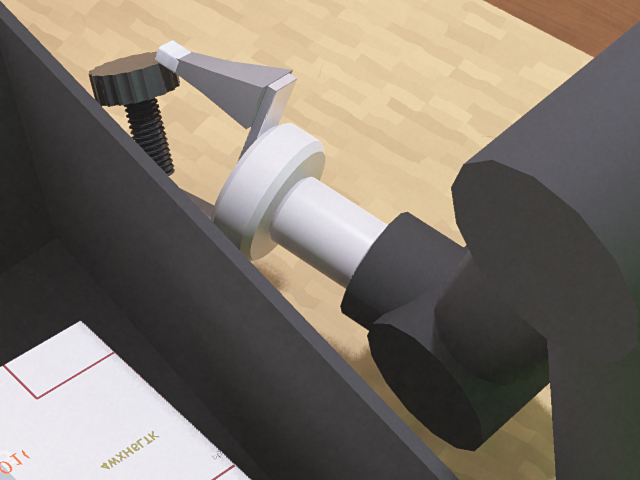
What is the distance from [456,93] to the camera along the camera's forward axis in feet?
3.33

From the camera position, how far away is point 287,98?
2.701 feet

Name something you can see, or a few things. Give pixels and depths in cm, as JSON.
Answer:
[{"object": "bolt", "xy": [138, 97], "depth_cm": 83.6}]

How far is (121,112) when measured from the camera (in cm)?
101.2

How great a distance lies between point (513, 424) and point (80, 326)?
0.864 ft

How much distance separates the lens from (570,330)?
52.8 centimetres

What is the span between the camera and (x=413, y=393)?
0.81 meters

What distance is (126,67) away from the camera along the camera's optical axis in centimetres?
84.5

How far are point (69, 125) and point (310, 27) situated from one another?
1.004ft

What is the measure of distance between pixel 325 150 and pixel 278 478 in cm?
23.7

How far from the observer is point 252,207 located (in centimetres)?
80.4

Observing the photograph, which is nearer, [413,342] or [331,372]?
[331,372]

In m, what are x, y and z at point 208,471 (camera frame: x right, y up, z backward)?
(-0.052, -0.107, -0.718)

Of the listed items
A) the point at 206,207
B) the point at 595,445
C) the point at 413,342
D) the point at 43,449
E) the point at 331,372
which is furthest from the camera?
the point at 206,207

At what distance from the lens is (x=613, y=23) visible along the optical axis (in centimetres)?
206.9

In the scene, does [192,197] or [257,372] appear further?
[192,197]

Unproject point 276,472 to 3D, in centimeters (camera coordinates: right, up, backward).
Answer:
(-2.4, -12.7, -84.7)

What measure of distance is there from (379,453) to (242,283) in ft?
0.32
